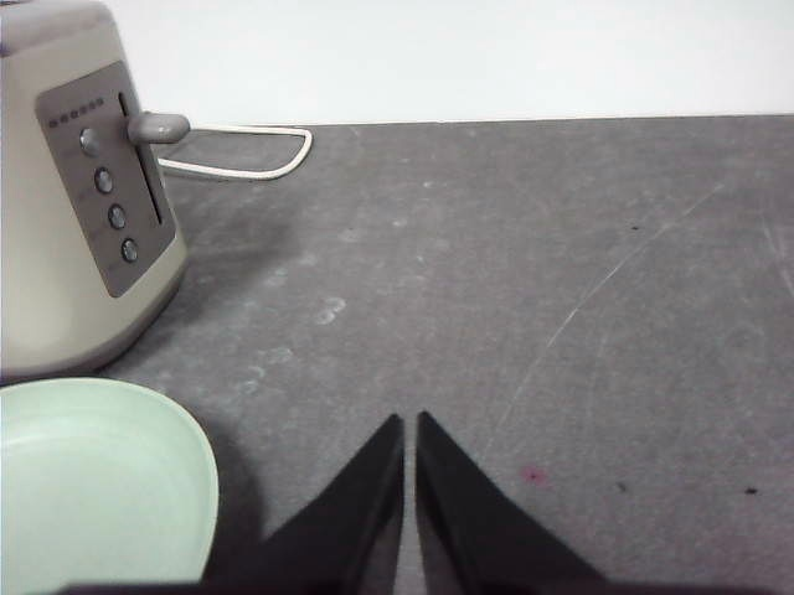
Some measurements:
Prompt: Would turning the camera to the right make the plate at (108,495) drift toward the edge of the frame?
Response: yes

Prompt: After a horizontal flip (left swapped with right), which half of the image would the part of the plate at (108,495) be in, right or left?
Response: right

